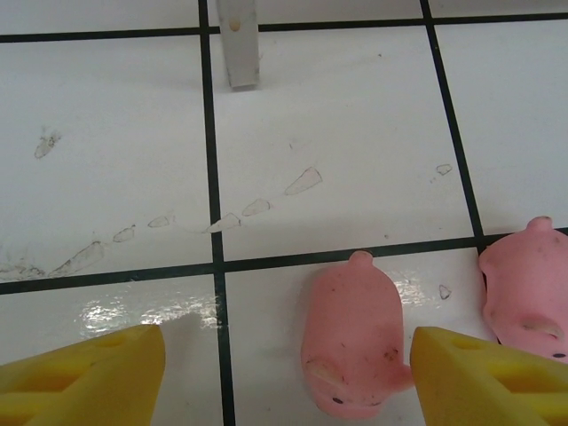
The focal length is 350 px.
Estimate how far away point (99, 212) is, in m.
0.128
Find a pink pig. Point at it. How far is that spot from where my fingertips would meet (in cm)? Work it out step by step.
Where the fingertips would meet: pixel (287, 342), depth ≈ 9.4 cm
Pink pig: pixel (353, 367), depth ≈ 9.7 cm
Forward = object depth - fingertip depth = 9.7 - 9.4 = 0.3 cm
Right of the fingertips ≈ 1.8 cm
Down from the fingertips ≈ 0.8 cm
Distance = √(forward² + right² + down²) = √(0.3² + 1.8² + 0.8²) = 2.0 cm
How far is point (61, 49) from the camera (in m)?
0.142
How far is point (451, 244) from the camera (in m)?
0.134
